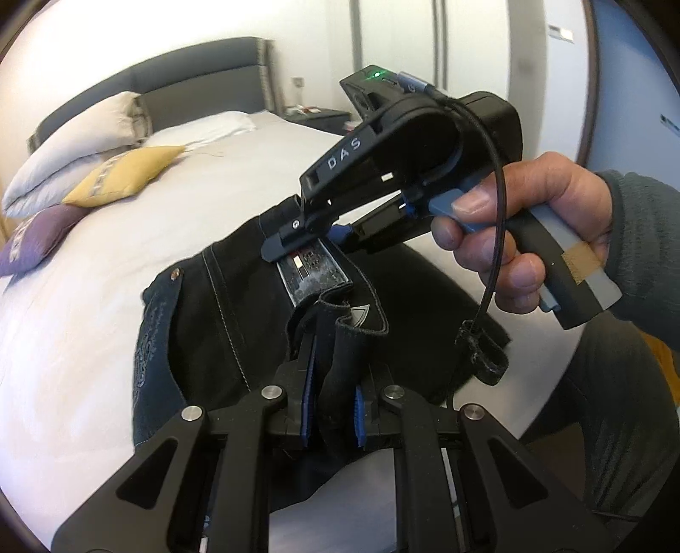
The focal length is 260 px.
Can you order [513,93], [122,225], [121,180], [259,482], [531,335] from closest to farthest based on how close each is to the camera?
1. [259,482]
2. [531,335]
3. [122,225]
4. [121,180]
5. [513,93]

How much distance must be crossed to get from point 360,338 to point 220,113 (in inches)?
63.69

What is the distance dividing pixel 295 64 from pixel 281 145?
149.0cm

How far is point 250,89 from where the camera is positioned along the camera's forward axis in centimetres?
137.1

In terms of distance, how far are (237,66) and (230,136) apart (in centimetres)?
83.8

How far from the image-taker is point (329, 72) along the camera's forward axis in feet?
5.488

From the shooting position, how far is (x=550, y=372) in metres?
0.148

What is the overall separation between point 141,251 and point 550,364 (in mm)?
509

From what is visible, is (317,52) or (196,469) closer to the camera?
(196,469)

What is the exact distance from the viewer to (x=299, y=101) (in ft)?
5.545

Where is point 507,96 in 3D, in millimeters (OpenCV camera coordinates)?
(805, -844, 813)

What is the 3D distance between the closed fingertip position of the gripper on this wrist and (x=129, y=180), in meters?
0.791

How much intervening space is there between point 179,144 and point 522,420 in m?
1.456

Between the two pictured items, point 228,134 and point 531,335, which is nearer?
point 531,335

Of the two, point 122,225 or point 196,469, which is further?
point 122,225

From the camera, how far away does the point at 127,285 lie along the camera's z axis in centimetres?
26.7

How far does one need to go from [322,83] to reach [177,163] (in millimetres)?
1595

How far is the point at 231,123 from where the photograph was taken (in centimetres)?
111.5

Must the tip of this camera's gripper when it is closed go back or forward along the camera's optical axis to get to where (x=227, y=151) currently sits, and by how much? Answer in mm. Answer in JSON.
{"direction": "forward", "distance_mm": 600}

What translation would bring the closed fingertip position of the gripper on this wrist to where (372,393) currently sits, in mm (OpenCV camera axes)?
(14, 6, -44)

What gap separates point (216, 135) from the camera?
3.427 feet

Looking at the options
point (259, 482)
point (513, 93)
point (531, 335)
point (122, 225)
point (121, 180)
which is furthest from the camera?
point (513, 93)

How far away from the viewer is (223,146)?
2.657 ft

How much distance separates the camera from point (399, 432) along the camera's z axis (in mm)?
69

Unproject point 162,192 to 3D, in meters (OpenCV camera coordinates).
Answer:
(-0.417, -0.207, 0.516)

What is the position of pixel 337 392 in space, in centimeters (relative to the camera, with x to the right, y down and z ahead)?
(0.1, 4.3, 9.3)

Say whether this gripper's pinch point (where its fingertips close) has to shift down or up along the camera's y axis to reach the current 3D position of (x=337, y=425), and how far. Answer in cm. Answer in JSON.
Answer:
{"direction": "down", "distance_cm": 2.6}
